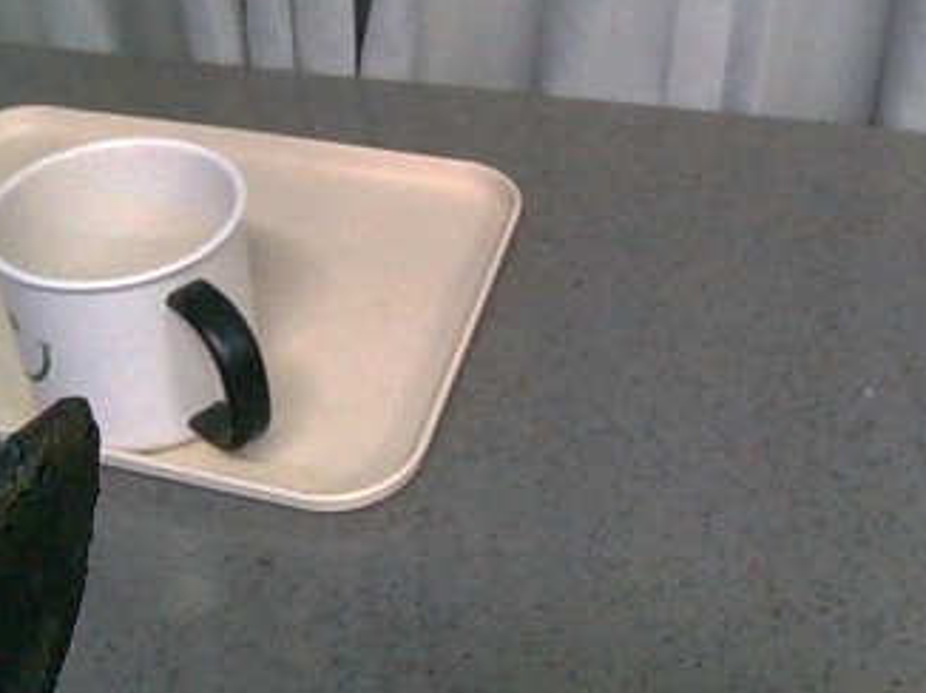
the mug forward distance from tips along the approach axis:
12 inches
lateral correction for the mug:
left
